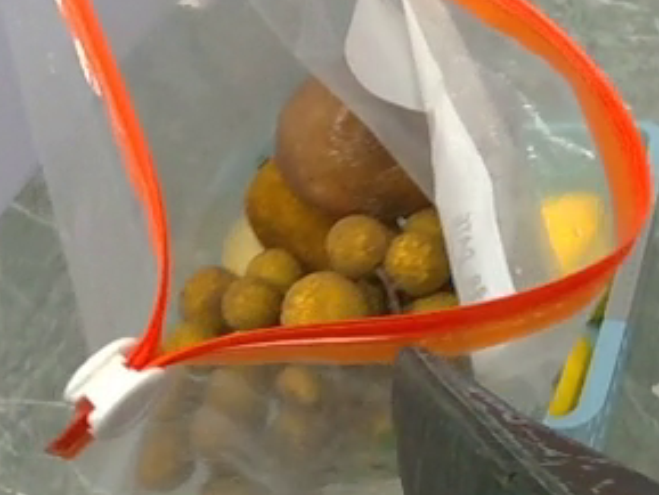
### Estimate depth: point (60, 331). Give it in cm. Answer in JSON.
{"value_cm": 71.4}

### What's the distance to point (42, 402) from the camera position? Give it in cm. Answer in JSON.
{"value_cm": 66.2}

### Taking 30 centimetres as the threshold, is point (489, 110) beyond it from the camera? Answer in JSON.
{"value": false}

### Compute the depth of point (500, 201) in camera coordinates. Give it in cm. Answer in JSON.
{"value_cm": 20.5}

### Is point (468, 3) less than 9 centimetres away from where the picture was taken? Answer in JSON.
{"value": false}

